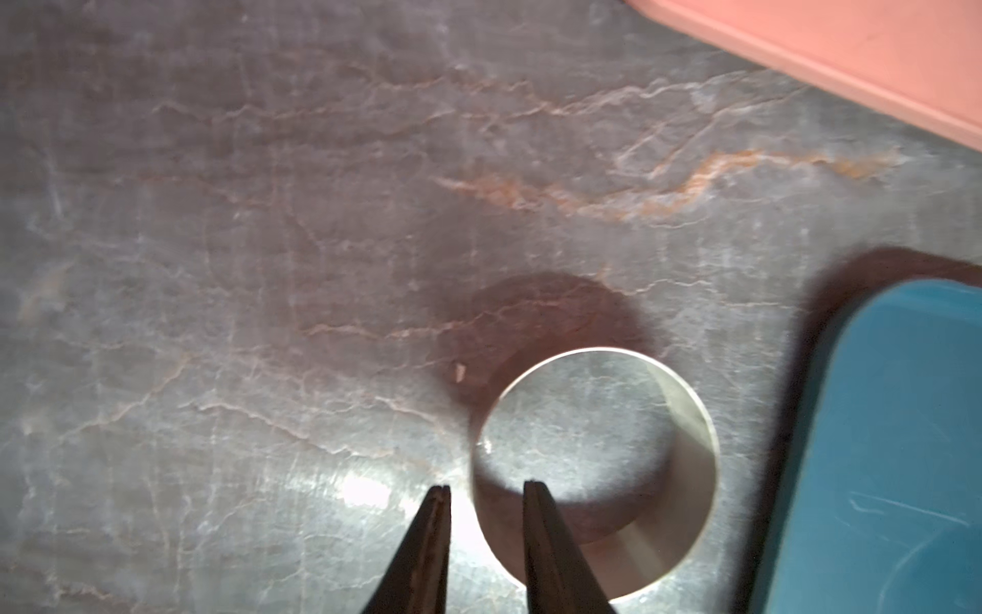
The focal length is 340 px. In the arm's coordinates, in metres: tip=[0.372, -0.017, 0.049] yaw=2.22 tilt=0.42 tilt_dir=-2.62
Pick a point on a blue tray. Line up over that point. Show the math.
Blue tray: pixel (874, 540)
Going straight down, the gripper lands at: (482, 441)
Error right in the image ≈ 0.158 m
Error up in the image ≈ -0.041 m
Image right, in the arm's axes = (cos(yaw), sin(yaw)) = (cos(2.22), sin(2.22)) = (-0.605, 0.797)
Image up, in the arm's axes = (-sin(yaw), cos(yaw)) = (-0.797, -0.605)
Move = error right * image right + error up * image up = 0.158 * (-0.605, 0.797) + (-0.041) * (-0.797, -0.605) = (-0.063, 0.151) m
Goal = tip + move = (0.372, -0.017) + (-0.063, 0.151) = (0.309, 0.134) m
Distance to move = sqrt((-0.063)^2 + 0.151^2) = 0.164 m
Lined up before the move (within 0.02 m)? 0.164 >= 0.02, so no
